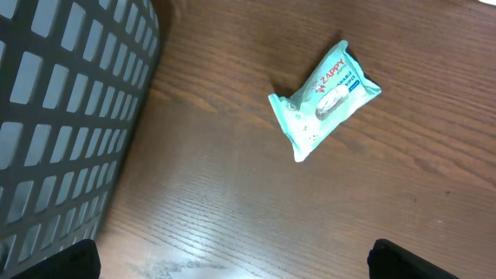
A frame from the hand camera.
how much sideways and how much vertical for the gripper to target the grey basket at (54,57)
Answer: Left 0.099 meters, then up 0.053 meters.
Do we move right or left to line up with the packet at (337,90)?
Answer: Right.
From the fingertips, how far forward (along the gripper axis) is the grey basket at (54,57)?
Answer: 0.094 meters.
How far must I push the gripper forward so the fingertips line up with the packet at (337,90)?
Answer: 0.227 meters.
